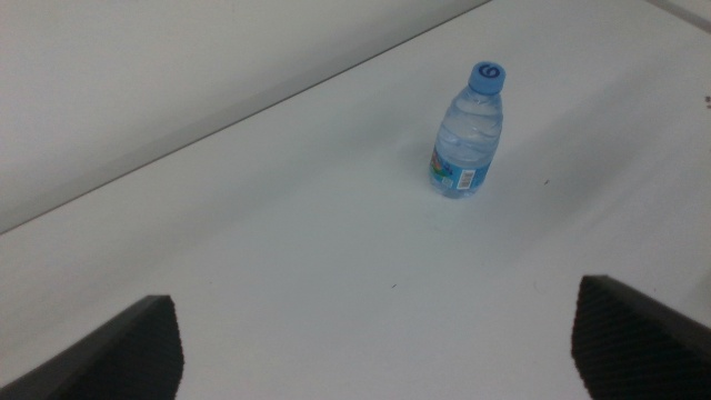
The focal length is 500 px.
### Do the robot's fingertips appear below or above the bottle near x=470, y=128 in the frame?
below

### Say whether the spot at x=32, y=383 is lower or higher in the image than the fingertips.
lower

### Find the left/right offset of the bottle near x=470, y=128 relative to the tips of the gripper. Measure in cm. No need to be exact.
11 to the right

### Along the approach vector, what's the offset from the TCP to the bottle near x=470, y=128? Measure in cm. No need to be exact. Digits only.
39

